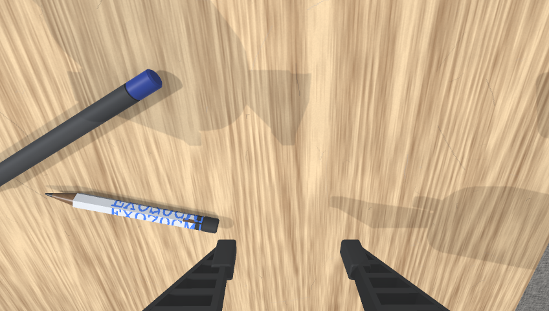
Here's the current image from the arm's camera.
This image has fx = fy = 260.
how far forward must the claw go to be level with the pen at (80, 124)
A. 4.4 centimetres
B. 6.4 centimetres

A. 4.4 centimetres

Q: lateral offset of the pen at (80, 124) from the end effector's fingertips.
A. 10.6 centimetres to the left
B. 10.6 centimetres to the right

A. 10.6 centimetres to the left

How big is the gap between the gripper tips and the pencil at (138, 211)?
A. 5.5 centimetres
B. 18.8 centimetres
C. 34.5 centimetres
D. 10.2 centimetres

D. 10.2 centimetres

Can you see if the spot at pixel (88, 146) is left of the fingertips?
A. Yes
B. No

A. Yes

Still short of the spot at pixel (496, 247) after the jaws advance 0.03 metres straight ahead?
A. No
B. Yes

B. Yes

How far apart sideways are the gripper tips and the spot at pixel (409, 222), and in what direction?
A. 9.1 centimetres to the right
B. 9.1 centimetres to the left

A. 9.1 centimetres to the right

